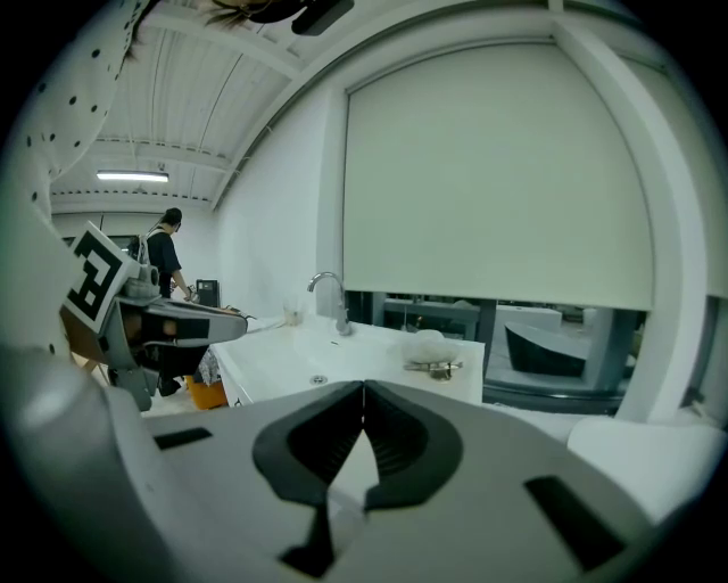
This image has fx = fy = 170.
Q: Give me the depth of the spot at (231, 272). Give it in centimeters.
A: Maybe 193.0 cm.
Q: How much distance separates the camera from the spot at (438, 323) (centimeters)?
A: Somewhere near 123.6 cm.
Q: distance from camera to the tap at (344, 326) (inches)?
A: About 25.7 in.
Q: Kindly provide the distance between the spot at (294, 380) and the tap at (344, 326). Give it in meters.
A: Somewhere around 0.266 m.
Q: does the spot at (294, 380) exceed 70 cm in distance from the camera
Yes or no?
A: no
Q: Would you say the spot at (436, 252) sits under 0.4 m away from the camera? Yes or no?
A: no
